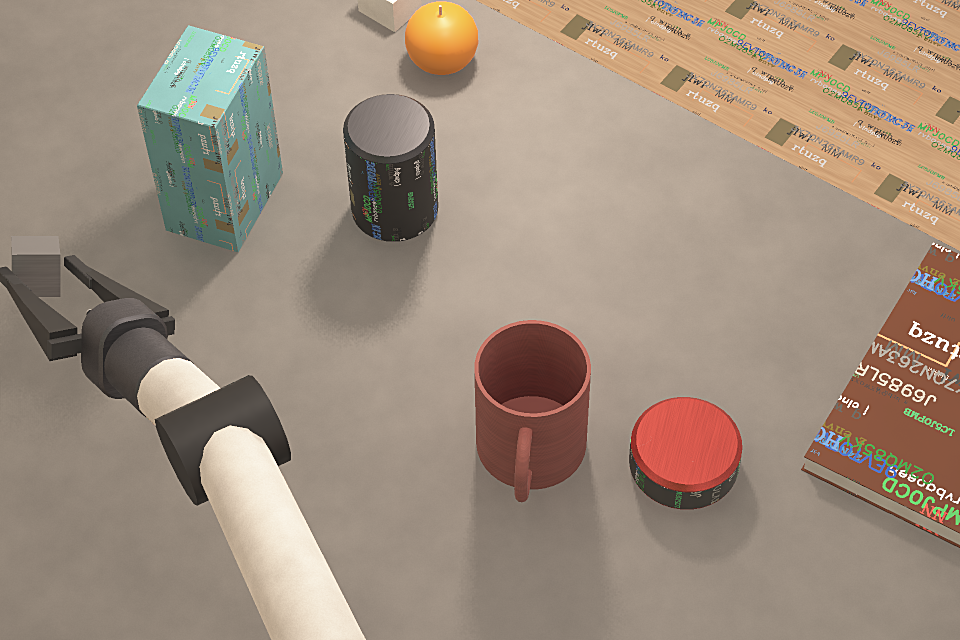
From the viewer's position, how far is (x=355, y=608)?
1.455m

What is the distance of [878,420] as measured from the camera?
152.1 cm

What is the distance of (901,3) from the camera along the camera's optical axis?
2910 millimetres

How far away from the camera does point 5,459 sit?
5.032 ft

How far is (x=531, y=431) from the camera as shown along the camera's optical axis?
1440mm

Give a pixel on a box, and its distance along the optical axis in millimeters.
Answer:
(212,137), 1529 millimeters

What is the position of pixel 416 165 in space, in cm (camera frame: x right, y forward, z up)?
(-5.1, 157.9, 12.4)

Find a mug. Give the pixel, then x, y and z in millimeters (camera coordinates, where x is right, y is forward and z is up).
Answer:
(531, 384), at (40, 1543, -51)

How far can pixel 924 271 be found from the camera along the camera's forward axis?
5.260 feet

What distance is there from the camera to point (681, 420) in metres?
1.505

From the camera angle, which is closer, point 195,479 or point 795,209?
point 195,479

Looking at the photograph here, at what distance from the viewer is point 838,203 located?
1671mm

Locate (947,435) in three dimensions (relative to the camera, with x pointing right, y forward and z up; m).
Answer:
(0.360, 1.512, -0.089)

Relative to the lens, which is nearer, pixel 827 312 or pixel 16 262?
pixel 16 262

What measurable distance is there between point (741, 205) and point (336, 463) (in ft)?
1.376

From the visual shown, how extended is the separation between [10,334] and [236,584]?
1.002 feet

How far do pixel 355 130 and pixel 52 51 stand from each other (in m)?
0.365

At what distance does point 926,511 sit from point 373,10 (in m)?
0.684

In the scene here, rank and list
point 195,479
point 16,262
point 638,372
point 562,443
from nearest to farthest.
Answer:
point 195,479, point 16,262, point 562,443, point 638,372
